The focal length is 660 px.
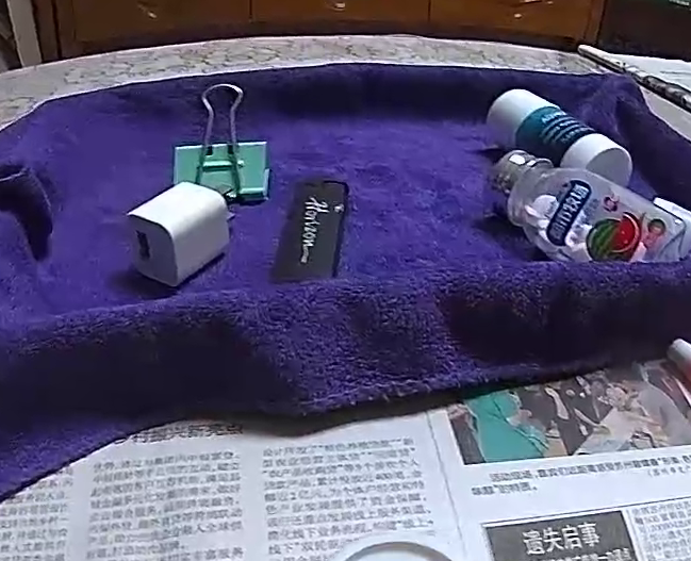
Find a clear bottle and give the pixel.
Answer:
(592, 218)

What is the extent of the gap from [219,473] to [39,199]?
139mm

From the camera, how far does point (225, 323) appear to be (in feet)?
0.566

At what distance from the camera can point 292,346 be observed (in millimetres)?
175

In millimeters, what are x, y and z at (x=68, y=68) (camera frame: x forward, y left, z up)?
(501, 230, 190)

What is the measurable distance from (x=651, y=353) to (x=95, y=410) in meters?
0.185

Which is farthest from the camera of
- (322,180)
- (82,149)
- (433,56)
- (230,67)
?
(433,56)

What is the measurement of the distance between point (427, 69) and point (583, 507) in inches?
10.62

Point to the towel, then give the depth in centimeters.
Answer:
(366, 304), 18.1 centimeters

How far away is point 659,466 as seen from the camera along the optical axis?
177 mm

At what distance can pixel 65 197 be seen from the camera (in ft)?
0.932

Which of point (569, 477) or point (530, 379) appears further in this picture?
point (530, 379)

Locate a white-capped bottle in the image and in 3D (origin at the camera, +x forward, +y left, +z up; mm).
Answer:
(555, 127), at (299, -97, 77)

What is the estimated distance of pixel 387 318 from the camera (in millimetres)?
182

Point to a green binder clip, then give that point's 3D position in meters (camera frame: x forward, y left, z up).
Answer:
(216, 160), at (0.286, 0.057, 0.055)

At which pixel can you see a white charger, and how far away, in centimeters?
[178,234], 22.4 centimeters

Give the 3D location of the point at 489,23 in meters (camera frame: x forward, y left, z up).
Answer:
(2.064, -0.453, 0.889)

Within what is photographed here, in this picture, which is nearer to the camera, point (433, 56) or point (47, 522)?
point (47, 522)

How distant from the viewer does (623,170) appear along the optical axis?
290mm

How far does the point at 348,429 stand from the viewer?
7.30 inches

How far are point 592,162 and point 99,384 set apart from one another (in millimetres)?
224

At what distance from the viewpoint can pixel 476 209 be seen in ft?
0.948

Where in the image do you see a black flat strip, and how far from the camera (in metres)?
(313, 229), 0.247 metres
